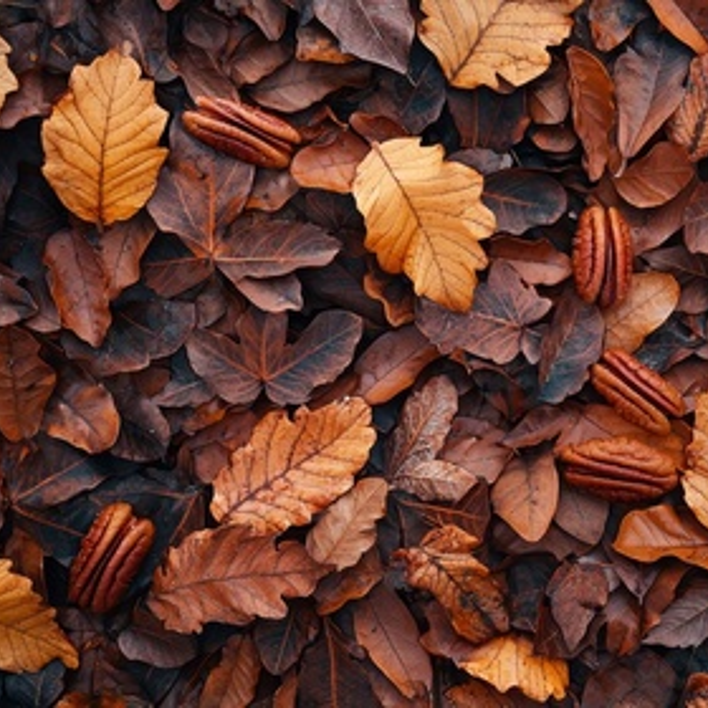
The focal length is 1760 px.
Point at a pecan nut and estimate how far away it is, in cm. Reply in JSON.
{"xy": [241, 132], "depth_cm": 56.2}
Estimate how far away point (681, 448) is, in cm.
57.2
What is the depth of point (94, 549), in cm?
55.7
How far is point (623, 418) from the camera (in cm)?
57.0
